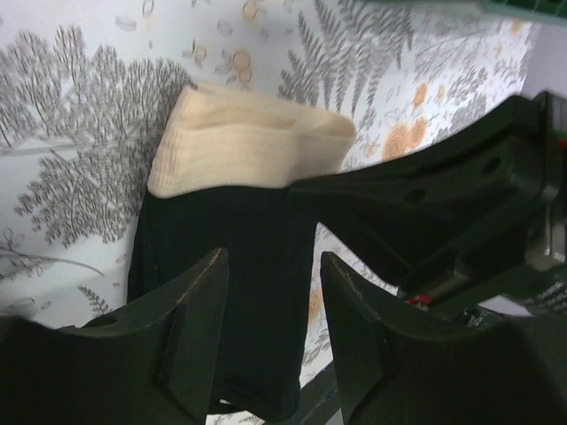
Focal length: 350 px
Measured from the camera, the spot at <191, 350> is 8.9 cm away.
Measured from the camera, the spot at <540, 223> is 11.5 cm away.
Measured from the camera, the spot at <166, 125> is 15.4 cm away.
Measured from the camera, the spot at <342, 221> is 19.5 cm away.
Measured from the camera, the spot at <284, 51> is 19.8 cm away.
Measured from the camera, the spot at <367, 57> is 25.0 cm away.
